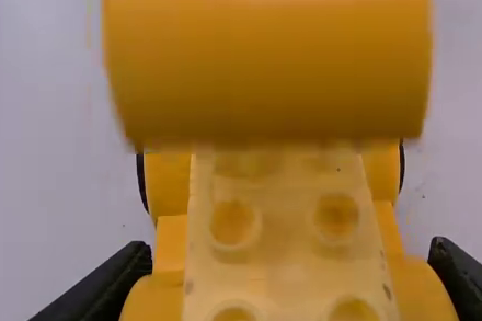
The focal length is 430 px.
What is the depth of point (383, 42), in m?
0.049
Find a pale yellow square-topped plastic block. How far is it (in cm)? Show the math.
Pixel: (287, 279)
Opposite edges: (186, 255), (385, 255)
Span in the image = 385 - 186 = 199 px
Actual span ≈ 3.2 cm
Depth = focal length · actual span / span in the image = 430 · 3.2 / 199 = 6.9 cm
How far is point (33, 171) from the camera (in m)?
0.126
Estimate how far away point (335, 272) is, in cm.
6.7
